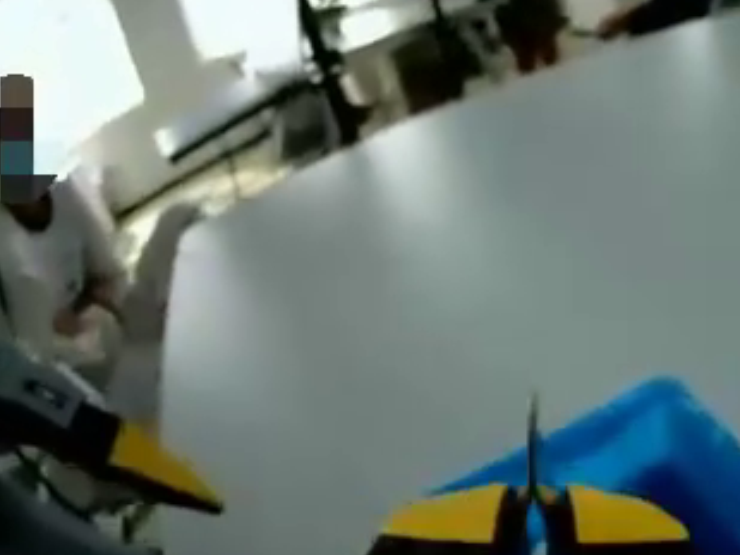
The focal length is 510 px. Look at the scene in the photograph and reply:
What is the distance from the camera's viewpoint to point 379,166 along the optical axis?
0.632 meters

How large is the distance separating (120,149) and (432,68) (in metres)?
2.771

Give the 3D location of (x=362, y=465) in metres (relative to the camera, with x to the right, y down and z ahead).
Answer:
(-0.009, 0.104, 0.273)

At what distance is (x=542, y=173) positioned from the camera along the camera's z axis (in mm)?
460

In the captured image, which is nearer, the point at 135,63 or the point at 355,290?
the point at 355,290

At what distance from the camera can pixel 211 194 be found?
11.603 ft

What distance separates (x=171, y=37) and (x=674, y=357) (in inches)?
166.43

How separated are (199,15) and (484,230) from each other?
3.975 m

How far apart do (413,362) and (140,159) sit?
4254 mm

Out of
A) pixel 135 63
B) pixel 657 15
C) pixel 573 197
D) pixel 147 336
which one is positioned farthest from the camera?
pixel 135 63

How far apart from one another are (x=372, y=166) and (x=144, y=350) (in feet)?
2.009

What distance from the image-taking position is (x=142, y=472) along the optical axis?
0.557 ft

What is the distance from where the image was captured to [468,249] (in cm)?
40.1

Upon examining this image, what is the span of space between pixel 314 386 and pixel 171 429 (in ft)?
0.429

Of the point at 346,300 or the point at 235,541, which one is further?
the point at 346,300

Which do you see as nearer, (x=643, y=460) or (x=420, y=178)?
(x=643, y=460)

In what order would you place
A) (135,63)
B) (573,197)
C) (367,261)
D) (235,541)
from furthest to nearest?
(135,63), (367,261), (573,197), (235,541)

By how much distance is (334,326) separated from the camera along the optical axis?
0.388m

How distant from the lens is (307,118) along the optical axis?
2.275 metres

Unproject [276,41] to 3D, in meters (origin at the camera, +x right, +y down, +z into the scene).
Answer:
(-0.190, -0.406, 0.837)

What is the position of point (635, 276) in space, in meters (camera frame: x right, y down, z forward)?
(0.172, 0.001, 0.299)

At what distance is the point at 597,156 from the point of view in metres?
0.448

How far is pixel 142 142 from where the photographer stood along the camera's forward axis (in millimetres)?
3875
